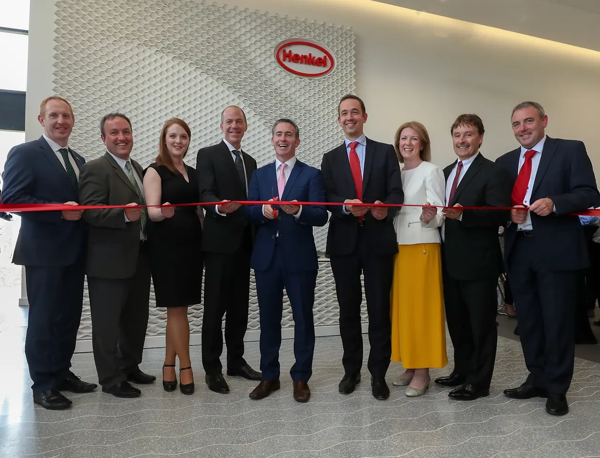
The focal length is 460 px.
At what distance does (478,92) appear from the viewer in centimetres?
727

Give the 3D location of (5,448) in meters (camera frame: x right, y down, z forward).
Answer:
(-1.58, 1.18, 2.49)

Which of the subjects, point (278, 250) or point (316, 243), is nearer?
point (278, 250)

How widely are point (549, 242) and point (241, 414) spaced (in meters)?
2.32

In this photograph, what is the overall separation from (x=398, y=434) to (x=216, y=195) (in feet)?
6.67

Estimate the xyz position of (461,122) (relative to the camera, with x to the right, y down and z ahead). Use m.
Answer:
(1.18, -0.78, 3.39)

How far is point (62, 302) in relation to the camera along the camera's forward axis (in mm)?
3291

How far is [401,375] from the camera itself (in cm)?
369

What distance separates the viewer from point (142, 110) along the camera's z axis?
211 inches

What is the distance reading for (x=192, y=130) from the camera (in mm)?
5590

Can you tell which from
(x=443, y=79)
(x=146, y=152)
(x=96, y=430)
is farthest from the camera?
(x=443, y=79)

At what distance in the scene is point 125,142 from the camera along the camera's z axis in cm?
342

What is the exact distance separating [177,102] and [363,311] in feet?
11.3

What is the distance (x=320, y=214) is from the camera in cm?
318

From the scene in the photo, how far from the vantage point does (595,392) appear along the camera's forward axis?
3492 mm

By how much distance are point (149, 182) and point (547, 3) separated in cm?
635

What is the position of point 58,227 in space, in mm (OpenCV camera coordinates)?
(-1643, -8, 3146)

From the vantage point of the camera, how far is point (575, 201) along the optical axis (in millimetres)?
2986

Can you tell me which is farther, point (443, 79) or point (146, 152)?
point (443, 79)

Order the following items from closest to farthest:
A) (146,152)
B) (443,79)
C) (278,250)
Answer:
(278,250)
(146,152)
(443,79)

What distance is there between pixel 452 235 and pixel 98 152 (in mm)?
3874

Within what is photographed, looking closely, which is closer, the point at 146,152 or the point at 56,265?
the point at 56,265

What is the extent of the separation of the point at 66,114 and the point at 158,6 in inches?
107
